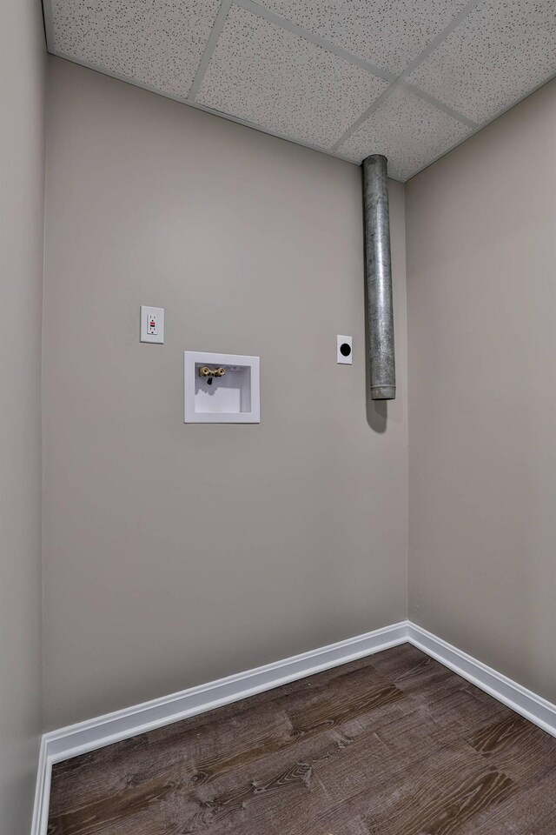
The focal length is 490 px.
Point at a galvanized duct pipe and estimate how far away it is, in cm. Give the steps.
Location: (379, 277)
Edges: (375, 154), (384, 399)
Size in pixels = √((384 - 375)² + (399 - 154)²) = 245 px
True size ≈ 94.8 cm
Distance from the camera = focal length × true size / size in pixels = 490 × 94.8 / 245 = 189.6 cm
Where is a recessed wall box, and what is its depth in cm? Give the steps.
Location: (221, 388)
Edges: (183, 375), (260, 402)
Size in pixels = √((260 - 183)² + (402 - 375)²) = 82 px
True size ≈ 28.0 cm
Distance from the camera = focal length × true size / size in pixels = 490 × 28.0 / 82 = 167.3 cm
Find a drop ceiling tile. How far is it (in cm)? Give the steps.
Location: (284, 82)
Edges: (213, 56), (364, 110)
Size in pixels = √((364 - 213)² + (110 - 56)²) = 160 px
True size ≈ 50.9 cm
Distance from the camera = focal length × true size / size in pixels = 490 × 50.9 / 160 = 155.9 cm
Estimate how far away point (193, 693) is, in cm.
161.0
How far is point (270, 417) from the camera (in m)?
1.777
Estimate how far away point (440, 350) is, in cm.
195.3
